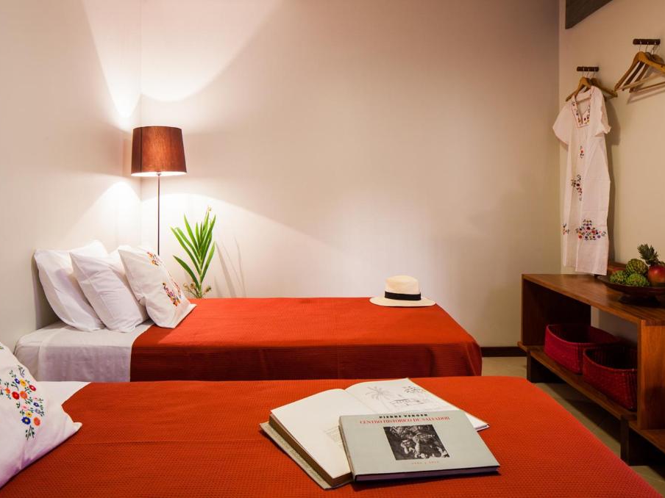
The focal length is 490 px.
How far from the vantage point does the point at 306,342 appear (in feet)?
7.05

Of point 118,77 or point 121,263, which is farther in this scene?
point 118,77

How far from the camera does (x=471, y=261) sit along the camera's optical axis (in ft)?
12.6

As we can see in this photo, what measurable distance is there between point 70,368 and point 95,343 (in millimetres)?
140

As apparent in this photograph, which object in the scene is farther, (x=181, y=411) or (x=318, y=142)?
(x=318, y=142)

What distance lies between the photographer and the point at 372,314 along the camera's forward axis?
2644 millimetres

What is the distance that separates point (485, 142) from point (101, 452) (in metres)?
3.44

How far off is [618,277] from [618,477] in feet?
5.45

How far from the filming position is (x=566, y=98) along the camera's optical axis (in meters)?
3.67

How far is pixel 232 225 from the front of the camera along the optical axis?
148 inches

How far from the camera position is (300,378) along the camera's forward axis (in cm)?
213

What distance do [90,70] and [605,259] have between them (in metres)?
3.29

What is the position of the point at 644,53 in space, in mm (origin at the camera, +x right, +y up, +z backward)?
(1681, 1053, -2663)

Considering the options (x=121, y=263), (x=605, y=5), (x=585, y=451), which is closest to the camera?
(x=585, y=451)

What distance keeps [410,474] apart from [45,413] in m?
0.88

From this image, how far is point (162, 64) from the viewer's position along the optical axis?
3.70 metres

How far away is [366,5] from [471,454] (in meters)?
3.51

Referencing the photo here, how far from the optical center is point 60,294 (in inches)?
89.1

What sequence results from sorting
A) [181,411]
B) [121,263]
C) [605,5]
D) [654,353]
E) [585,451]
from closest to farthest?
[585,451] < [181,411] < [654,353] < [121,263] < [605,5]

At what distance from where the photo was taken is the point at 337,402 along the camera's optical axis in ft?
4.47

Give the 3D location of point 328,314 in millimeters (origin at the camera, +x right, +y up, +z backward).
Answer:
(-23, -361, -2657)

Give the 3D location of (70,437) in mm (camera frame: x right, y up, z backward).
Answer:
(-662, -477, -1210)

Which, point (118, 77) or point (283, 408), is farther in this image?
point (118, 77)
